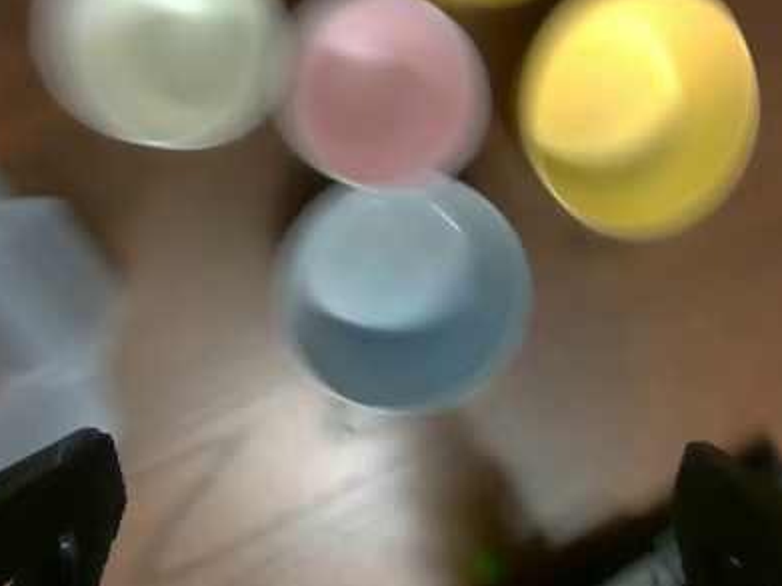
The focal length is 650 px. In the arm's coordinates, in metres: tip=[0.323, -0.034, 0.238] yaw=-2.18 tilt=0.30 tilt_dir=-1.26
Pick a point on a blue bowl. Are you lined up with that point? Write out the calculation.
Blue bowl: at (405, 277)
Spot straight below the gripper: (301, 230)
Offset right in the image ≈ 0.055 m
Offset up in the image ≈ -0.026 m
Image right, in the arm's axes = (cos(yaw), sin(yaw)) = (cos(-2.18), sin(-2.18)) = (-0.572, -0.820)
Image up, in the arm's axes = (-sin(yaw), cos(yaw)) = (0.820, -0.572)
Move = offset right · image right + offset up · image up = 0.055 · (-0.572, -0.820) + (-0.026) · (0.820, -0.572) = (-0.053, -0.030) m
New position = tip + move = (0.323, -0.034) + (-0.053, -0.030) = (0.270, -0.064) m
Length of the move = √((-0.053)² + (-0.030)²) = 0.061 m
Lined up (within 0.02 m)? 0.061 ≥ 0.02, so no
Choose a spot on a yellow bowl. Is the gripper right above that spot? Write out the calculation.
Yellow bowl: at (637, 83)
Spot straight below the gripper: (301, 230)
Offset right in the image ≈ 0.179 m
Offset up in the image ≈ 0.077 m
Image right, in the arm's axes = (cos(yaw), sin(yaw)) = (cos(-2.18), sin(-2.18)) = (-0.572, -0.820)
Image up, in the arm's axes = (-sin(yaw), cos(yaw)) = (0.820, -0.572)
Move = offset right · image right + offset up · image up = 0.179 · (-0.572, -0.820) + 0.077 · (0.820, -0.572) = (-0.039, -0.191) m
New position = tip + move = (0.323, -0.034) + (-0.039, -0.191) = (0.284, -0.225) m
Length of the move = √((-0.039)² + (-0.191)²) = 0.195 m
Lined up (within 0.02 m)? 0.195 ≥ 0.02, so no
